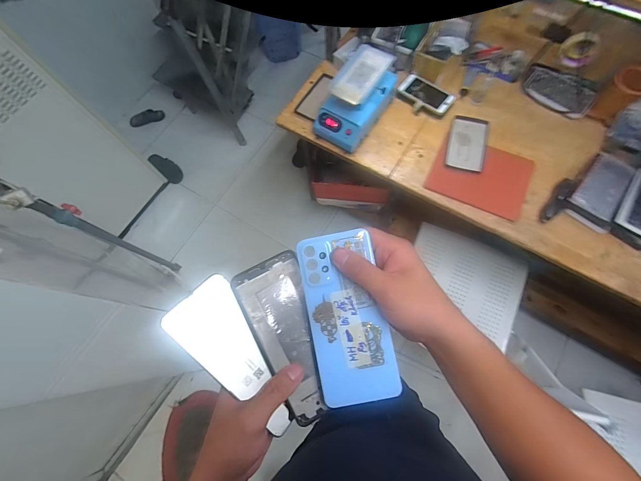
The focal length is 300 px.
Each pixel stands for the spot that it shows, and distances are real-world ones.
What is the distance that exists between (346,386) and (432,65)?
89.2 centimetres

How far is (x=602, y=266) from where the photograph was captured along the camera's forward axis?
2.303 ft

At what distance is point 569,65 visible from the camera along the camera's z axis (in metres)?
0.804

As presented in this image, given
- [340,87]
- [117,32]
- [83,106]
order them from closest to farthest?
[340,87] < [83,106] < [117,32]

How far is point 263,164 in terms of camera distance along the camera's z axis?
1639 mm

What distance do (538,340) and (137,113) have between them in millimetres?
2346

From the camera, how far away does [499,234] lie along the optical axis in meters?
0.769

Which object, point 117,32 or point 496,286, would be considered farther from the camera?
point 117,32

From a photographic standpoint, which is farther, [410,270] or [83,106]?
[83,106]

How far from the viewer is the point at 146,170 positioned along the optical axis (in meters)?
1.507

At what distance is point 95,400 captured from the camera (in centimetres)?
95.7

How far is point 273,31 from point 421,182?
53.36 inches

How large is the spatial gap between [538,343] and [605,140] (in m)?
0.857

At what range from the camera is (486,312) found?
0.974 metres

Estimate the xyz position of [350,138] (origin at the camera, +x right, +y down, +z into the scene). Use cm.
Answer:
(8.3, -27.8, 81.6)

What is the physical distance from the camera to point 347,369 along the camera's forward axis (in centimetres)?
28.5

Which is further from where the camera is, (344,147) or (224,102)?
(224,102)

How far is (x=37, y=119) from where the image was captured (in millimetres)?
1021

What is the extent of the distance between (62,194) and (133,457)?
115.0 centimetres

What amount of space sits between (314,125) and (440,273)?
2.078 feet

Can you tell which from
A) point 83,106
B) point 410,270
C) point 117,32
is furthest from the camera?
point 117,32

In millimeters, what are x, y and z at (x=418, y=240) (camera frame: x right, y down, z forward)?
(347, 1, 1059)

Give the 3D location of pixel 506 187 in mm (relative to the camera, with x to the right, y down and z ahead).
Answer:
(488, -138, 782)
